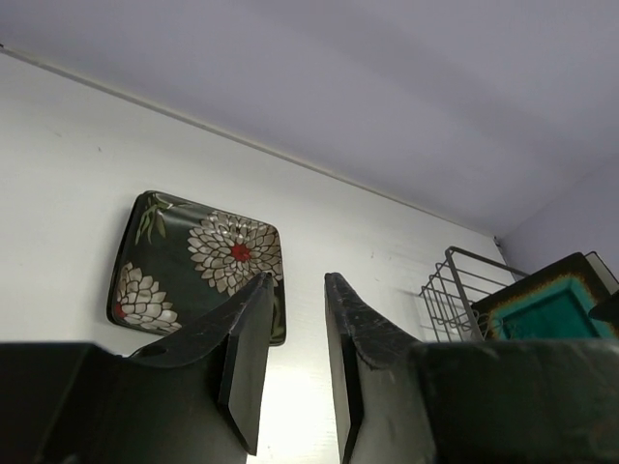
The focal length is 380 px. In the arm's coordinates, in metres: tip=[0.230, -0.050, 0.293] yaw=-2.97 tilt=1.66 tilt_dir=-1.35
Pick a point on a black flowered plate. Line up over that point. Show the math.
Black flowered plate: at (188, 253)
Spot straight below the gripper: (150, 457)
Gap right in the image ≈ -0.020 m (as if seen from straight overhead; perspective puts the point's pixel right of the landing spot)
Gap up in the image ≈ 0.217 m
Image right, in the arm's axes = (cos(yaw), sin(yaw)) = (cos(-2.97), sin(-2.97)) = (-0.985, -0.171)
Image up, in the arm's axes = (-sin(yaw), cos(yaw)) = (0.171, -0.985)
Move = gap right × image right + gap up × image up = -0.020 × (-0.985, -0.171) + 0.217 × (0.171, -0.985) = (0.057, -0.210) m
Goal = tip + move = (0.230, -0.050) + (0.057, -0.210) = (0.287, -0.260) m
Length of the move = √(0.057² + (-0.210)²) = 0.218 m
Already lined up (within 0.02 m)? 0.218 ≥ 0.02, so no
